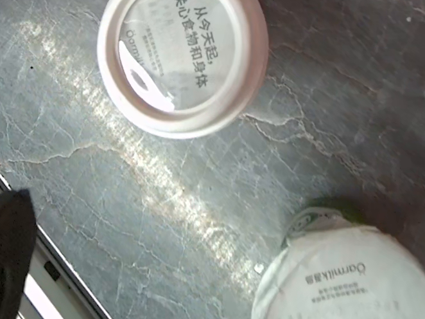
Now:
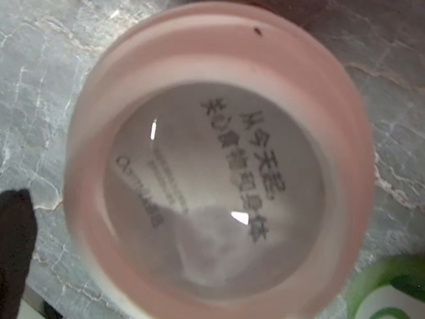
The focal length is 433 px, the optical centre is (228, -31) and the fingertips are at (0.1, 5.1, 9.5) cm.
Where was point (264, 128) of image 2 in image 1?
[207, 18]
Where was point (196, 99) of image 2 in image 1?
out of view
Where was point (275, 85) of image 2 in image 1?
out of view
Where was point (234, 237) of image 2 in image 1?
[187, 83]
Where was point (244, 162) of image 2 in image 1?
[196, 40]
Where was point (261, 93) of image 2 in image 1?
out of view
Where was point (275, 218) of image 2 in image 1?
[211, 73]
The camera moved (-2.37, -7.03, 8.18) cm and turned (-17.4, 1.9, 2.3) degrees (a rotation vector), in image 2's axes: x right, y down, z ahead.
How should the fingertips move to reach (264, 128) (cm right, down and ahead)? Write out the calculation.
Same point in image 1: (207, 18)
Lens distortion: small
With the camera's turn undone = (207, 18) rotated by (17.4, -1.9, -2.3) degrees = (191, -114)
Shift in y = -114 − 128 = -242 px
Pixels from centre = -114 − (-31) = -83 px
Depth = (focal length × move down − pixels from centre × move ahead) ÷ shift = (433 × (-7.03) − (-83) × 8.18) ÷ (-242) = (-3043.99 − (-678.94)) ÷ (-242) = -2365.05 ÷ (-242) = 9.8 cm
Right of the camera ≈ 0.8 cm
Down from the camera ≈ 3.3 cm
Offset = (right, down, depth) − fingertips = (0.8, 3.3, 9.8) − (0.1, 5.1, 9.5) = (0.7, -1.8, 0.3) cm
Between the fingers? maybe
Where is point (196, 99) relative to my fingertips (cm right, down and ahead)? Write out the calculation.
Same point in image 1: out of view, so can't triangulate
Depth ≈ 9.3 cm
Right of the camera ≈ -0.7 cm
Down from the camera ≈ 2.6 cm
Offset = (right, down, depth) − fingertips = (-0.7, 2.6, 9.3) − (0.1, 5.1, 9.5) = (-0.8, -2.5, -0.2) cm
Between the fingers? no
